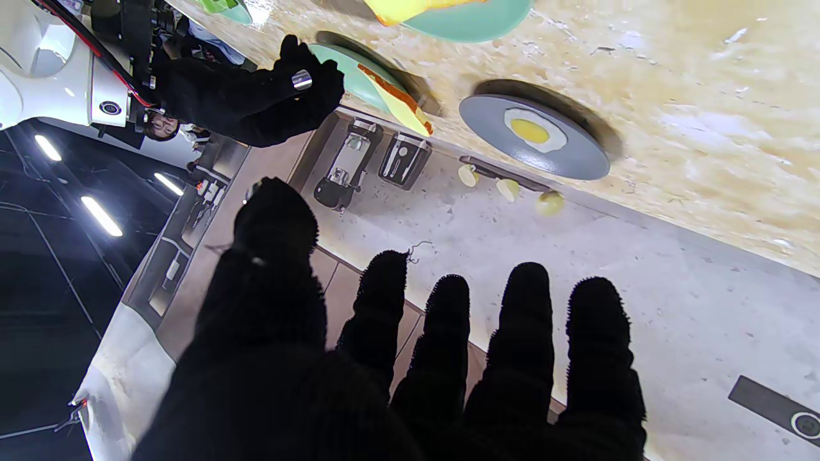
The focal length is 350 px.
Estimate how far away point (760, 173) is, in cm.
27.1
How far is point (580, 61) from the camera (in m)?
0.25
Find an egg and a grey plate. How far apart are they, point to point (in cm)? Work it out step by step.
Egg: pixel (530, 127), depth ≈ 38.9 cm
Grey plate: pixel (576, 162), depth ≈ 40.3 cm
Offset across the image ≈ 6.9 cm
Depth offset = 40.3 − 38.9 = 1.4 cm
Total distance = √(offset across the image² + depth offset²) = √(6.9² + 1.4²) = 7.0 cm
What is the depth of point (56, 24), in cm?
23.2
